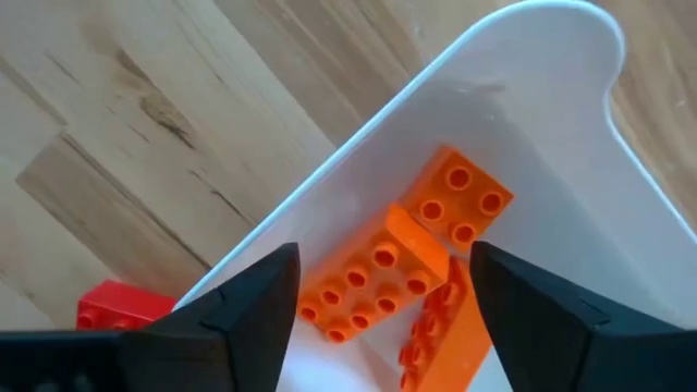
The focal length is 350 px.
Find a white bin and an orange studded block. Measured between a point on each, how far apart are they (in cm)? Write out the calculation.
White bin: at (506, 99), depth ~ 15.0 cm
Orange studded block: at (455, 199), depth ~ 13.5 cm
Offset in the image plane ~ 5.0 cm
Depth offset = 15.0 - 13.5 = 1.5 cm
Straight-line distance = sqrt(offset in the image plane**2 + depth offset**2) = sqrt(5.0**2 + 1.5**2) = 5.2 cm
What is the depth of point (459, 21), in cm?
14.3
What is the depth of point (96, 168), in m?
0.166
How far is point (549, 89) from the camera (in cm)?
14.8
